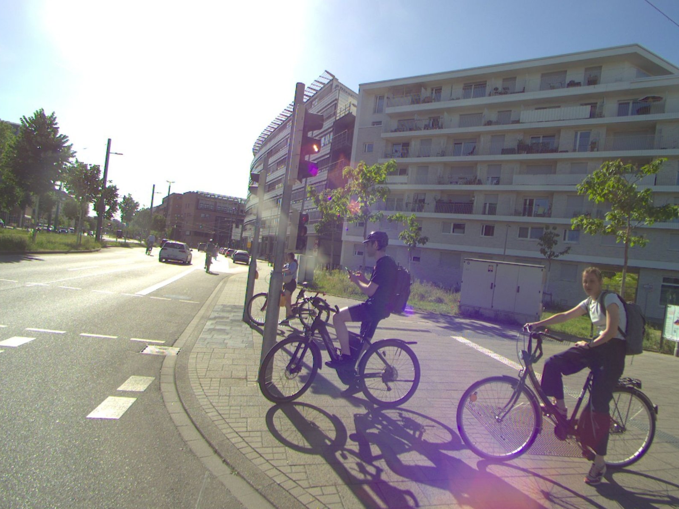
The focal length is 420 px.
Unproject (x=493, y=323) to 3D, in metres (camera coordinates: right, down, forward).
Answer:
(4.84, 2.08, 12.84)

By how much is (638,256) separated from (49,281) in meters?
37.7

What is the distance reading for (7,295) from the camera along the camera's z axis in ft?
29.1

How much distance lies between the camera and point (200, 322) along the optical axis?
28.9 ft

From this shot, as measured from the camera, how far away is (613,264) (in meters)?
33.0

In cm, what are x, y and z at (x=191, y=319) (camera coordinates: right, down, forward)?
(-312, 133, 908)

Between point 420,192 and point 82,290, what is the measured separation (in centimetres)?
3668

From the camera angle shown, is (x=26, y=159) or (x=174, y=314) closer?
(x=174, y=314)

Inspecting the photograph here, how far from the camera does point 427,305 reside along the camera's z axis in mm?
16173

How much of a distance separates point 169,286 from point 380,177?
9.18 meters

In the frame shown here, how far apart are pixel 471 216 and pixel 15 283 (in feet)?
118

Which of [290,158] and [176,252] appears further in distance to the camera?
[176,252]

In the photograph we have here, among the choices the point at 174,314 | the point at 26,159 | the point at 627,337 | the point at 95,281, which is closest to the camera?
the point at 627,337

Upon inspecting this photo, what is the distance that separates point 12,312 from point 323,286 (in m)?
14.6

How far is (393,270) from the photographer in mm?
4441

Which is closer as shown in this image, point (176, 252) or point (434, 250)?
point (176, 252)

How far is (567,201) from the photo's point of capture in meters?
35.6

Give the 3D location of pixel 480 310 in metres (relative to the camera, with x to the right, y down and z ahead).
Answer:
(4.70, 1.78, 13.59)

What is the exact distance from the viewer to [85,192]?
32.3 m

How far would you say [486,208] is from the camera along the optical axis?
39.0m

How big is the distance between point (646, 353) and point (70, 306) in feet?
31.0

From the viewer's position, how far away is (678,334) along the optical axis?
10.3 metres

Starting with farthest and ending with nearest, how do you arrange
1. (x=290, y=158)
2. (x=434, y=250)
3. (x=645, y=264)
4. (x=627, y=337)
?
(x=434, y=250) > (x=645, y=264) > (x=290, y=158) > (x=627, y=337)
